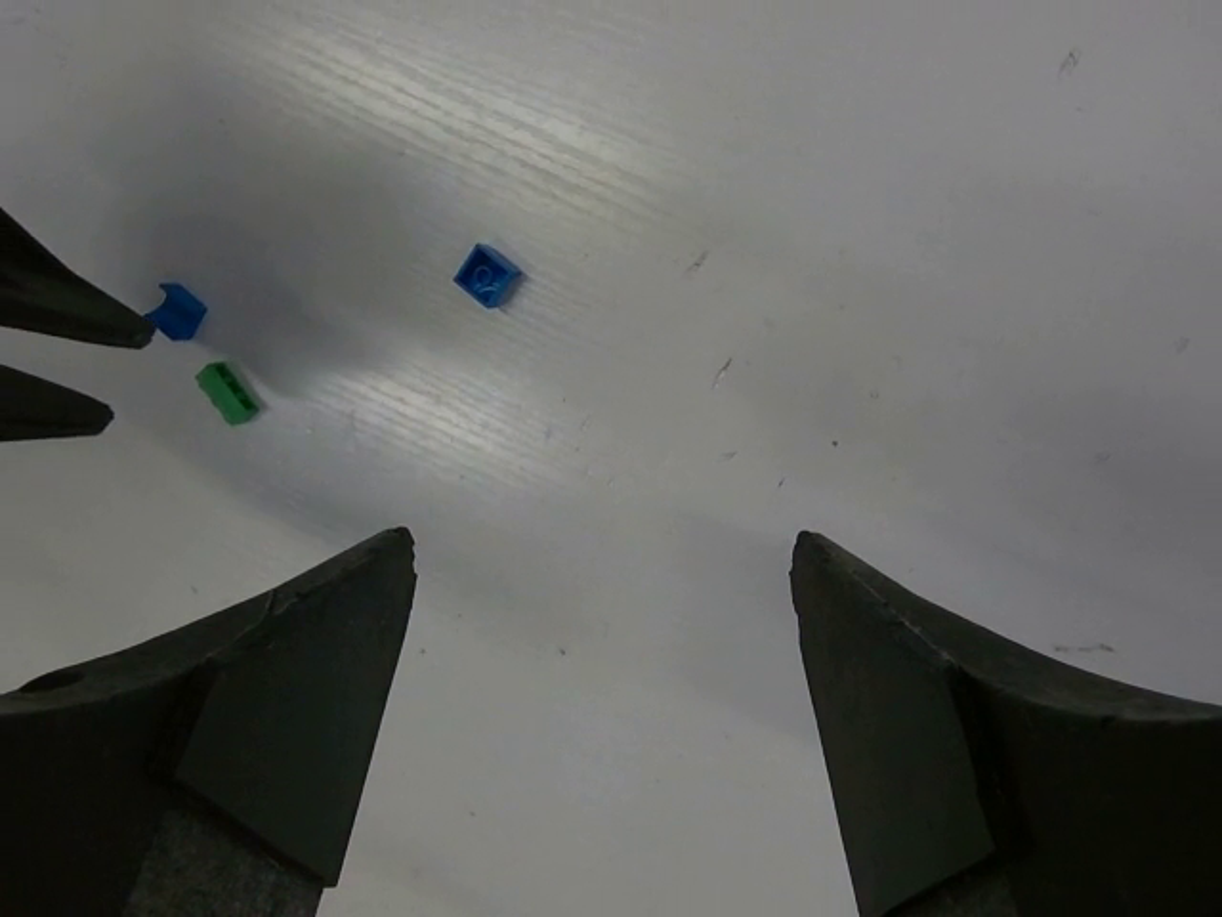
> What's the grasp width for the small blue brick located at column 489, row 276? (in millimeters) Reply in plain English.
The real width of the small blue brick located at column 489, row 276 is roughly 19mm.
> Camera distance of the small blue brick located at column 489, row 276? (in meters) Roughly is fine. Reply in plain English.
The small blue brick located at column 489, row 276 is at a depth of 0.26m.
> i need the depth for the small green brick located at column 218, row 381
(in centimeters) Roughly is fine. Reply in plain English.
The camera sees the small green brick located at column 218, row 381 at a depth of 29cm.
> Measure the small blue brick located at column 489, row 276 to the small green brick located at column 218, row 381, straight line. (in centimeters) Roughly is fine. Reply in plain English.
The 3D distance between the small blue brick located at column 489, row 276 and the small green brick located at column 218, row 381 comes to 12cm.
